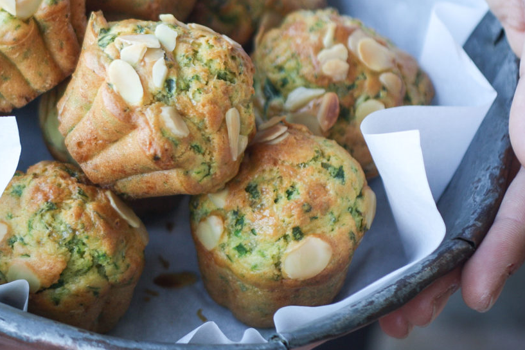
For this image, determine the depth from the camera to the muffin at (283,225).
Roughly 13.1 in.

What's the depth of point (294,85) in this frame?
Roughly 14.8 in.

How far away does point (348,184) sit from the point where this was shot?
Roughly 13.3 in.

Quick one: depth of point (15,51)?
Roughly 13.6 in.

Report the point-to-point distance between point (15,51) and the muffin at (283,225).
Roughly 4.5 in.

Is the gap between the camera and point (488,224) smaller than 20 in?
Yes.

